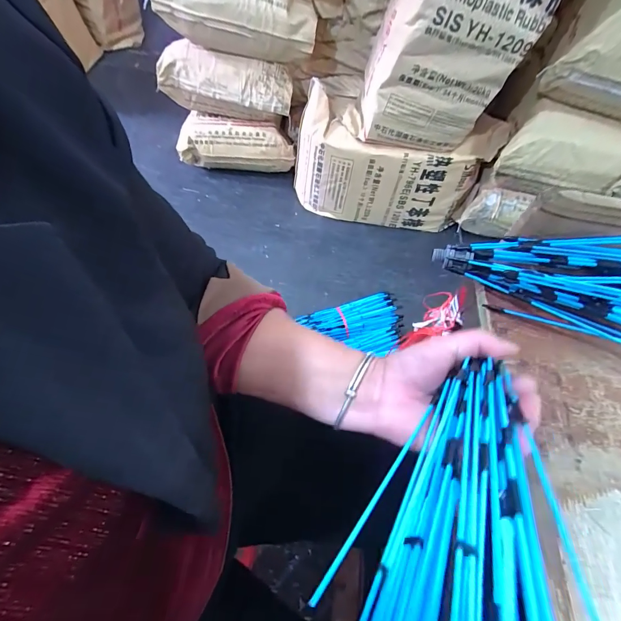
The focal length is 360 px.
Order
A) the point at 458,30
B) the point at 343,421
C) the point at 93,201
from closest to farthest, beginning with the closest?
the point at 93,201 < the point at 343,421 < the point at 458,30

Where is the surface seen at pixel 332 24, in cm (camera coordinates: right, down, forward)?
(8.3, -108.6, 136.9)

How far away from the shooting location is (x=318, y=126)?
52.84 inches

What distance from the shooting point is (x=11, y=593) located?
0.417ft

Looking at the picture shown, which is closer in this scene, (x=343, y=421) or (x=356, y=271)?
(x=343, y=421)

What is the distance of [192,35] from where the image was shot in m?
1.35

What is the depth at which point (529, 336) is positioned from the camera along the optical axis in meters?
0.33

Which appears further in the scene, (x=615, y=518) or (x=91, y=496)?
(x=615, y=518)

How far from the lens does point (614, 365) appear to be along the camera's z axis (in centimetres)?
32.6

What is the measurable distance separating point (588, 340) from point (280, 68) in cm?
156.0

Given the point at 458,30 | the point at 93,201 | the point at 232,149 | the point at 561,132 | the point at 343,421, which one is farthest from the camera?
the point at 232,149

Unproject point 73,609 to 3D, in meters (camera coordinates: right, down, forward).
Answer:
(-0.096, 0.121, 0.146)

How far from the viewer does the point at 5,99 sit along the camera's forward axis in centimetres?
11.5

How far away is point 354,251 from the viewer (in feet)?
5.07

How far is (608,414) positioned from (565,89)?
1.23m

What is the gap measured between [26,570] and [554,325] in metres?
0.40

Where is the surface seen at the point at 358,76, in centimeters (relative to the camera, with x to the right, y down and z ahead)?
(20.0, -98.1, 150.8)

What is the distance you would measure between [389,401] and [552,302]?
21.3 cm

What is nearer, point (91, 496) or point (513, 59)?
point (91, 496)

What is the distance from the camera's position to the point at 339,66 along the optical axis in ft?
4.84

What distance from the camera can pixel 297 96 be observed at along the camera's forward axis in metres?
1.68

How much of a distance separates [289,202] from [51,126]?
159.1 centimetres

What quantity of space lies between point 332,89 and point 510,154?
0.81 m
